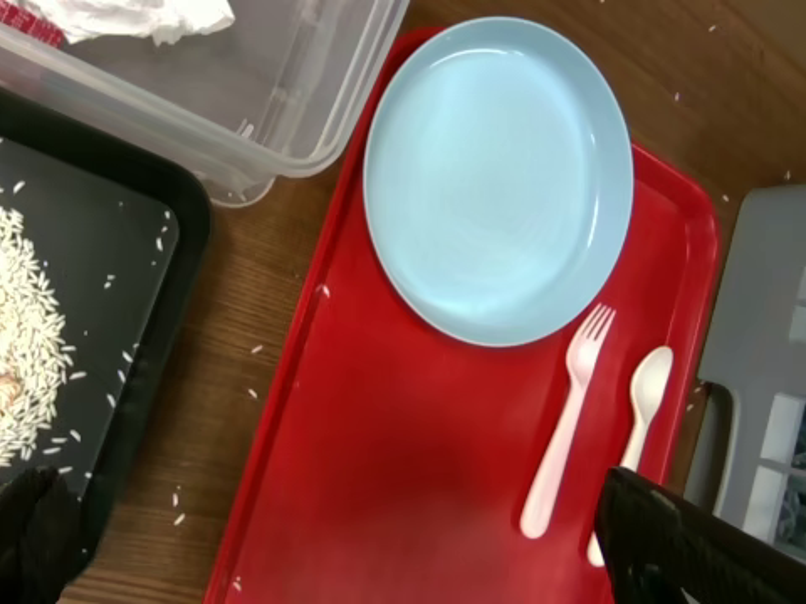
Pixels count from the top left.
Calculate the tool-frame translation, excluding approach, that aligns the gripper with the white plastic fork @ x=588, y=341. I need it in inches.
Right by 6.6 in, down by 4.3 in

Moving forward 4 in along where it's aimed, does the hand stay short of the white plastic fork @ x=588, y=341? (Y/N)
Y

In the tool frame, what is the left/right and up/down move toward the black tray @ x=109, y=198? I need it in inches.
Left by 4.2 in, up by 0.1 in

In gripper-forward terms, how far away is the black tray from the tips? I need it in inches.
7.2 in

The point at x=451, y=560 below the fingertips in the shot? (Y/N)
Y

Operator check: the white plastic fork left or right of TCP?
Right

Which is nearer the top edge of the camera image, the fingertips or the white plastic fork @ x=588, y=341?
The white plastic fork @ x=588, y=341

